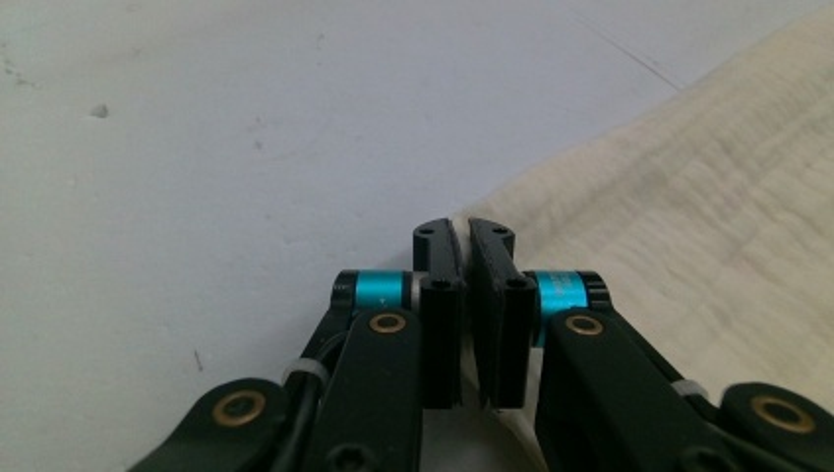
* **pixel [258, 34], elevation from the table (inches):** 0.0
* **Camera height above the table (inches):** 4.1
